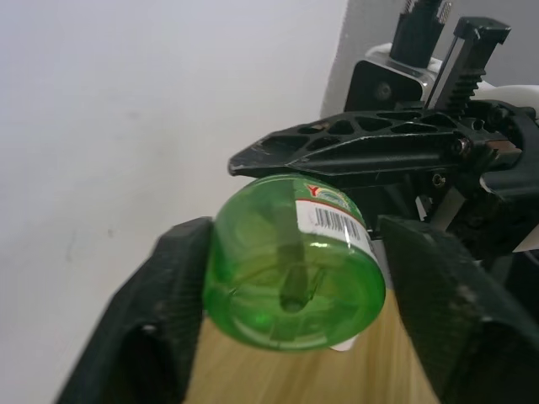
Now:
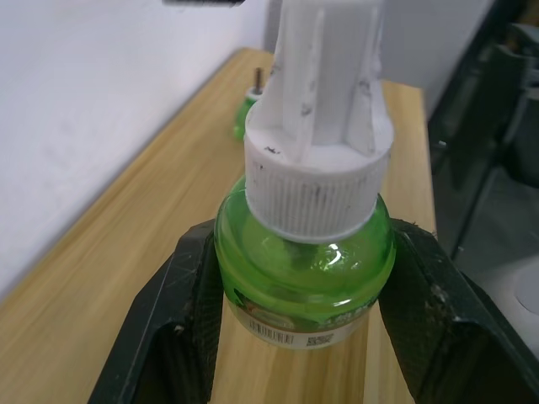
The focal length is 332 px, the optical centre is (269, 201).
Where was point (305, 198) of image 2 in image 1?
moved
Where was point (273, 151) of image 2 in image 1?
moved
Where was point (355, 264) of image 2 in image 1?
moved
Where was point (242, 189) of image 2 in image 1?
moved
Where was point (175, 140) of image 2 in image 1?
hidden
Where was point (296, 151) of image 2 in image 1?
moved
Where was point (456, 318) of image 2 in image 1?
on the gripper
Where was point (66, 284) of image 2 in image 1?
out of view
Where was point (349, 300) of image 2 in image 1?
moved
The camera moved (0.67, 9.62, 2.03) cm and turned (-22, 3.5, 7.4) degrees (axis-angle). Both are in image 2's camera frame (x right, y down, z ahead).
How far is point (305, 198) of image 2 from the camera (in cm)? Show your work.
Match in image 1: it moved, so can't triangulate
Depth: about 5.6 cm
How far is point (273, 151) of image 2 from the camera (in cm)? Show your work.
Match in image 1: it moved, so can't triangulate
Depth: about 5.7 cm
